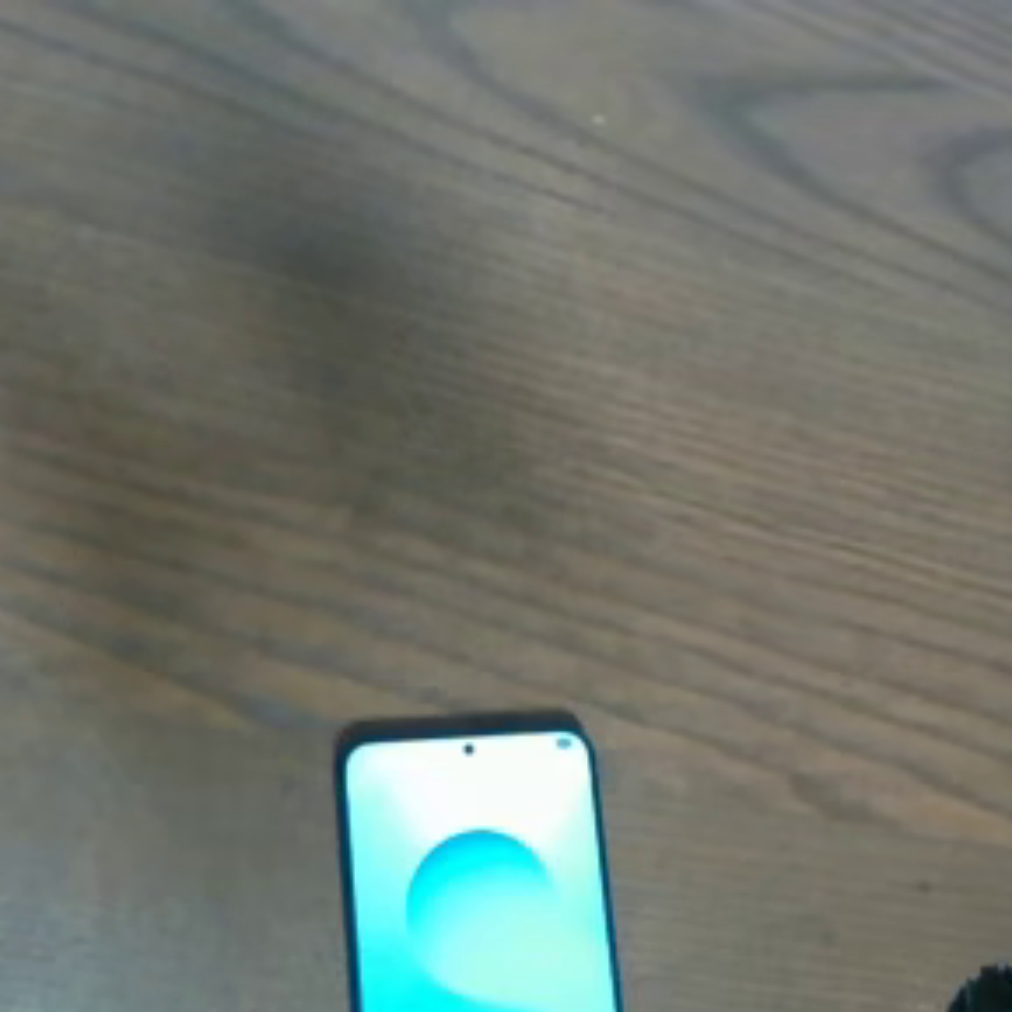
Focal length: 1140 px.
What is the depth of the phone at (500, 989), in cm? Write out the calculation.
Actual size ≈ 7.5 cm
Endpoints: (351, 1000), (616, 982)
Size in pixels = sqrt((616 - 351)^2 + (1000 - 982)^2) = 266 px
Depth = focal length * actual size / size in pixels = 1140 * 7.5 / 266 = 32.1 cm
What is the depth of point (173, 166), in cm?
35.0
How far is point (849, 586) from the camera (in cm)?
37.5
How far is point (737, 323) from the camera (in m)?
0.386
